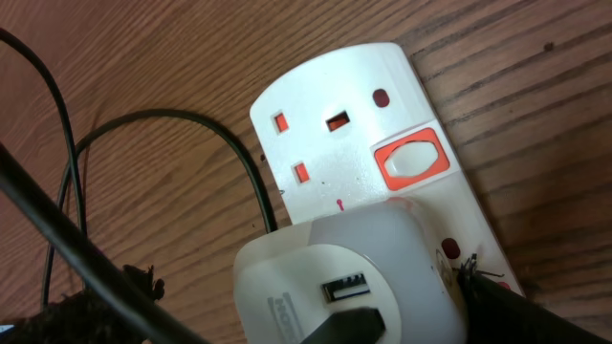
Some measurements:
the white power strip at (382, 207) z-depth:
8.5 cm
